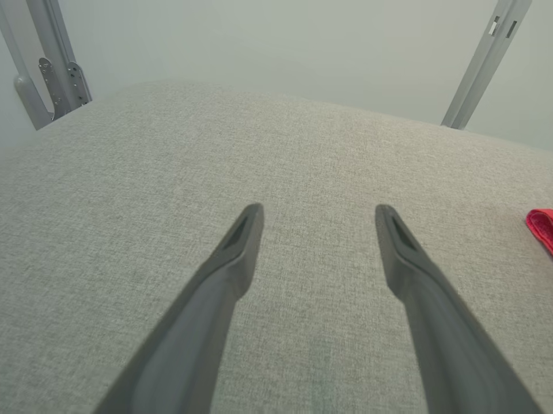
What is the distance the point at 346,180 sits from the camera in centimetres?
23.3

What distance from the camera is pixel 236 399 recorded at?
127 millimetres

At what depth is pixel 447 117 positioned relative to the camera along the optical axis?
0.67 metres

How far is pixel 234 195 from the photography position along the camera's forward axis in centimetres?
21.3

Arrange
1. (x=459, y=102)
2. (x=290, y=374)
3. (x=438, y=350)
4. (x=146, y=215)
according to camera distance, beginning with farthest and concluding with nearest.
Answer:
(x=459, y=102), (x=146, y=215), (x=290, y=374), (x=438, y=350)

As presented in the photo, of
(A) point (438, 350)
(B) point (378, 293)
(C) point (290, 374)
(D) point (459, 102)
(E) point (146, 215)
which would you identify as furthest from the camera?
(D) point (459, 102)

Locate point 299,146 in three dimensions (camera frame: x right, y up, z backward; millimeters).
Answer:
(23, 57, -269)

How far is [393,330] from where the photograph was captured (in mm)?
147

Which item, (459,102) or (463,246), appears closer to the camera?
(463,246)

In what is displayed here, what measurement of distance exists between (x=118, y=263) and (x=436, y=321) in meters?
0.17

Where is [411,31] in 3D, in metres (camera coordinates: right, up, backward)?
(0.284, 0.374, -0.553)

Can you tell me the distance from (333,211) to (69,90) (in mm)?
791

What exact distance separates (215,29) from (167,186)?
53.6 cm

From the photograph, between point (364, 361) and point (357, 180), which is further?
point (357, 180)

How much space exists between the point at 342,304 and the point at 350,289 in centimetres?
1.1

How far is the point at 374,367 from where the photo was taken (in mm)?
135

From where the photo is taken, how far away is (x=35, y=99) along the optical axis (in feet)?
2.03

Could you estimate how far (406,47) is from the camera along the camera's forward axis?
57.6cm

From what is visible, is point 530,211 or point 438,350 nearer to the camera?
point 438,350

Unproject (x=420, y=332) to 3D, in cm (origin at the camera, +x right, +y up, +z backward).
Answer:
(3.6, -3.2, -6.8)

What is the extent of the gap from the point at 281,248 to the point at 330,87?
0.59 meters

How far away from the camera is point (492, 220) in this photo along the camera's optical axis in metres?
0.21

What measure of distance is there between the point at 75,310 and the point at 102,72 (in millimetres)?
733
